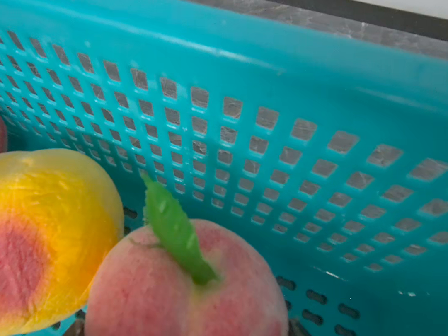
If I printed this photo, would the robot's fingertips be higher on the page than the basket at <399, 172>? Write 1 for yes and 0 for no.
0
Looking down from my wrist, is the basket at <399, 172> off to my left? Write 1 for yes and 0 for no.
0
